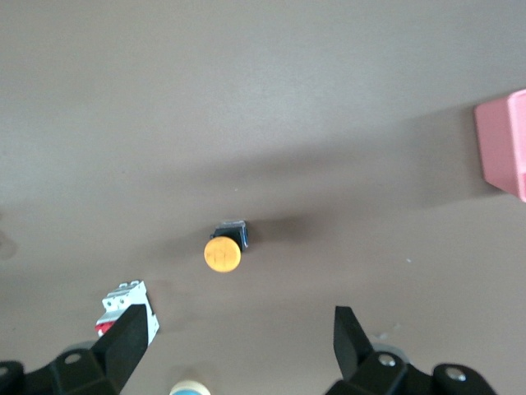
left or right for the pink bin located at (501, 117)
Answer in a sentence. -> With the gripper as reference, the pink bin sits to the right.
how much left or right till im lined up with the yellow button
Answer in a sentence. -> The arm's lateral step to align the jaws with the yellow button is 1.3 inches to the left.
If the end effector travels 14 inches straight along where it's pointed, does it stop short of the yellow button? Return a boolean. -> False
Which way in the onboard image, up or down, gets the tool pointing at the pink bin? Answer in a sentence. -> To line up on the pink bin, the camera view shows the gripper should go up.
